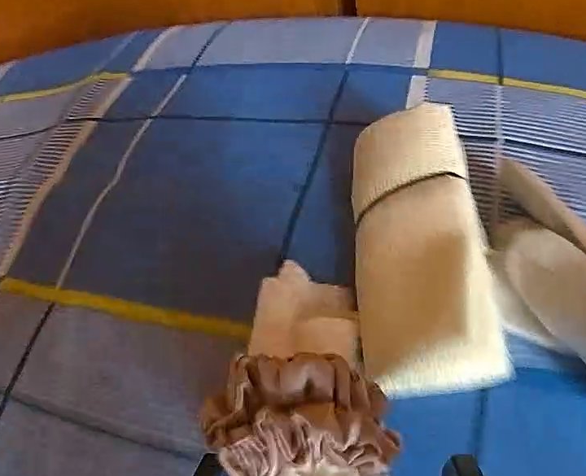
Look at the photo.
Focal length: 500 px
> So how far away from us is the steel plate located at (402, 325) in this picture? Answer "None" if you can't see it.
None
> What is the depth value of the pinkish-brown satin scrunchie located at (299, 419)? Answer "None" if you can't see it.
10.8 centimetres.
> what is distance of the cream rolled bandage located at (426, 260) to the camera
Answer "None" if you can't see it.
14.3 centimetres.
